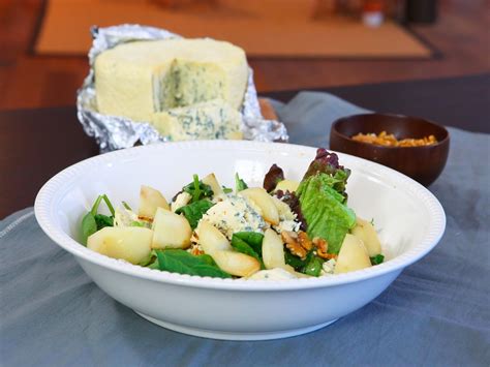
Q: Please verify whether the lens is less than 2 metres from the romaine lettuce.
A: yep
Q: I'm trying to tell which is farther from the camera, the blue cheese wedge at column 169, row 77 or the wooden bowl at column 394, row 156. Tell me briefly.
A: Probably the blue cheese wedge.
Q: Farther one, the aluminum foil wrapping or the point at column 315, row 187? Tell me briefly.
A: Looks like the aluminum foil wrapping.
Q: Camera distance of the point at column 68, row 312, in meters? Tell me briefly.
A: That's 0.97 metres.
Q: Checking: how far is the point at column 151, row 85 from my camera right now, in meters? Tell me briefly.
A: Depth: 1.40 metres.
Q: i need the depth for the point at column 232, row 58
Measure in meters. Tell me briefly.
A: The camera is 1.47 metres from the point at column 232, row 58.
